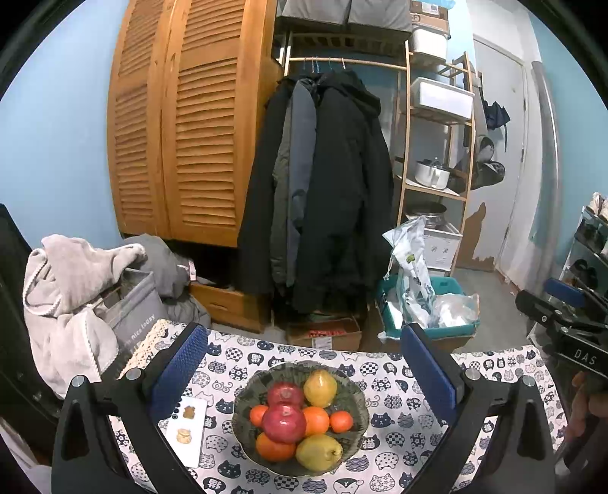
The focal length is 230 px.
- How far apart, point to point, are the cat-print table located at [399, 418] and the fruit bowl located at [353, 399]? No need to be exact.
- 11 centimeters
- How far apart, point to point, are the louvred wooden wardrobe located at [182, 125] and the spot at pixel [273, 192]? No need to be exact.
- 43 centimeters
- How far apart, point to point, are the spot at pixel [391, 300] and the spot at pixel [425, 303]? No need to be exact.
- 12 centimeters
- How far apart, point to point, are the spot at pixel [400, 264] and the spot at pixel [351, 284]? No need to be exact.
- 20 centimeters
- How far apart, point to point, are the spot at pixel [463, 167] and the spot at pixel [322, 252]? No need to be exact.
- 77 centimeters
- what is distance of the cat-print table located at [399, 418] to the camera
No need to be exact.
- I'd estimate 35 centimeters.
